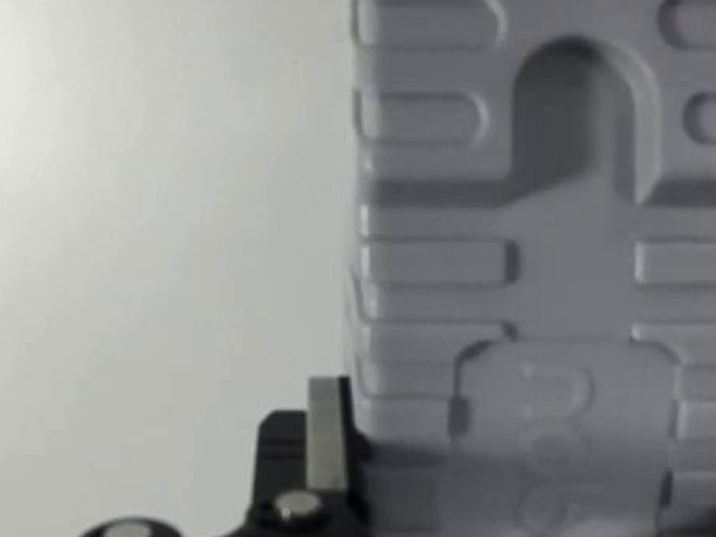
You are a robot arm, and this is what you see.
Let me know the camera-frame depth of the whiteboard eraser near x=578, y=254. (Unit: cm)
Roughly 13.7 centimeters
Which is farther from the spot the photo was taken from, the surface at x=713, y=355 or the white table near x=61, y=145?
The white table near x=61, y=145
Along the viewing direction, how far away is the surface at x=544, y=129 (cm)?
Roughly 13.4 centimeters
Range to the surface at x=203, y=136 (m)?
Roughly 0.291 meters
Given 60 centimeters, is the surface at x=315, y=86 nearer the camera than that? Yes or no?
Yes
